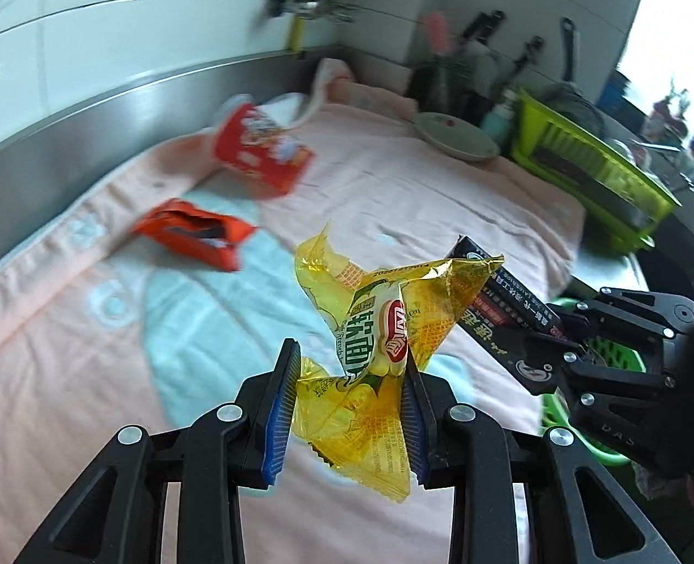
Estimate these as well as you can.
(1) Estimate how far from the lens the surface at (x=421, y=35) is.
Solution: About 584 millimeters from the camera.
(2) What depth would a depth sensor at the camera report for the surface at (x=516, y=265)?
Solution: It's 399 millimeters away.
(3) Depth of the surface at (x=99, y=183) from the viewer?
Solution: The camera is 274 millimeters from the surface at (x=99, y=183).
(4) Please determine how far apart the surface at (x=471, y=121) and the surface at (x=249, y=234) are.
Solution: 643 millimeters or so.
(5) What's the depth to the surface at (x=249, y=234)?
Solution: 320 millimeters or so.
(6) Of the surface at (x=97, y=36) and the surface at (x=471, y=121), which lies nearer to the camera?
Solution: That would be the surface at (x=97, y=36).
(7) Could you work out the distance between the surface at (x=624, y=212) and the surface at (x=99, y=183)?
Solution: My estimate is 851 millimeters.
(8) How far would I have to move to get from the surface at (x=97, y=36) to the surface at (x=516, y=265) in a straight line?
Solution: Approximately 558 millimeters.
